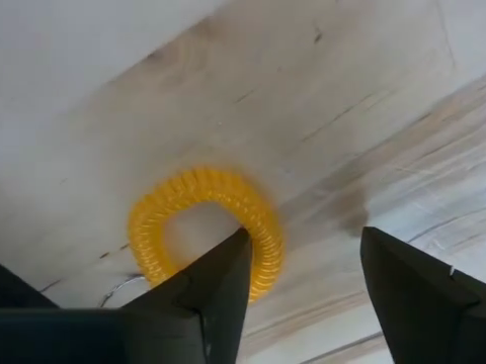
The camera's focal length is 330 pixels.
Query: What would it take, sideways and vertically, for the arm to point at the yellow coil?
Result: 3.1 centimeters to the left, 2.4 centimeters up
